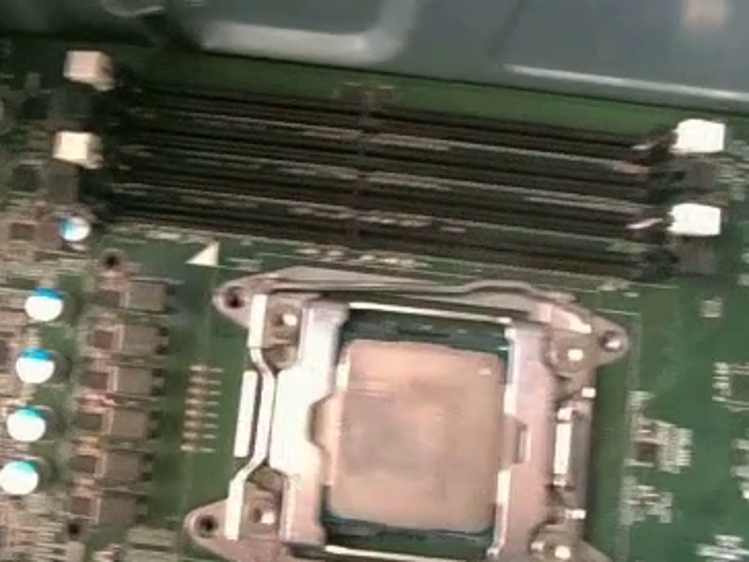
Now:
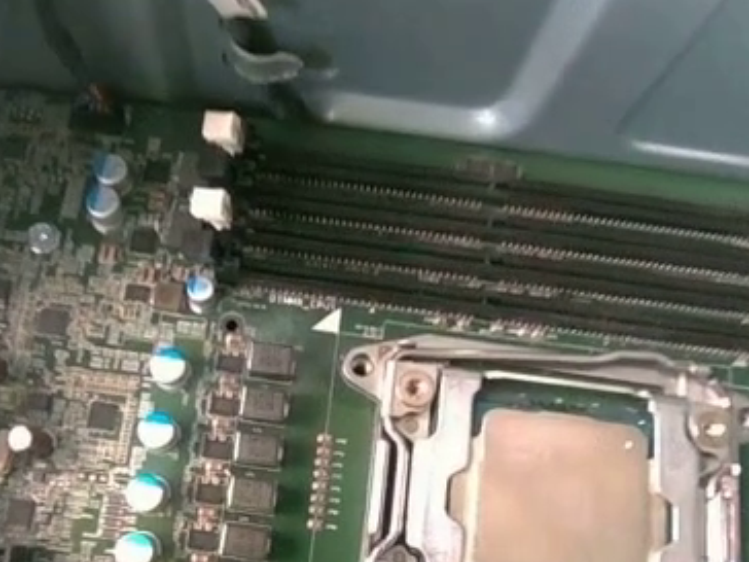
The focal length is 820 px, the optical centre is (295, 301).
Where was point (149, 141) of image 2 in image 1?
[27, 76]
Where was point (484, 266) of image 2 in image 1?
[355, 197]
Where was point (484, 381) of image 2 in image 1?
[350, 313]
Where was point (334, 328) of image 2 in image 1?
[210, 261]
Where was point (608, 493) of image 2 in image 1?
[462, 417]
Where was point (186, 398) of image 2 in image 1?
[70, 332]
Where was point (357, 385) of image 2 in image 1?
[231, 317]
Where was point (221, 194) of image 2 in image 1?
[85, 138]
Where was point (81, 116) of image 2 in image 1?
out of view
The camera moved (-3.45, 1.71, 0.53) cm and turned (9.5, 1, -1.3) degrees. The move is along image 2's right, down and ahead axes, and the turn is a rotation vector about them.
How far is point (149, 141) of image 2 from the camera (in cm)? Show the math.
Same point in image 1: (27, 76)
Lens distortion: small
With the camera's turn undone = (27, 76) rotated by (-9.5, -1, 1.3) degrees = (23, 210)
Shift in x = 23 - 149 = -126 px
Pixels from centre = 23 - 295 = -272 px
Depth = (focal length * move right - pixels from centre * move ahead) / shift = (820 * (-3.45) - (-272) * 0.53) / (-126) = (-2829 - (-144.16)) / (-126) = -2684.84 / (-126) = 21.3 cm
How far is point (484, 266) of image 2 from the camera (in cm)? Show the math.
Same point in image 1: (355, 197)
Lens distortion: small
With the camera's turn undone = (355, 197) rotated by (-9.5, -1, 1.3) degrees = (341, 335)
Shift in x = 341 - 484 = -143 px
Pixels from centre = 341 - 295 = 46 px
Depth = (focal length * move right - pixels from centre * move ahead) / shift = (820 * (-3.45) - 46 * 0.53) / (-143) = (-2829 - 24.38) / (-143) = -2853.38 / (-143) = 20.0 cm
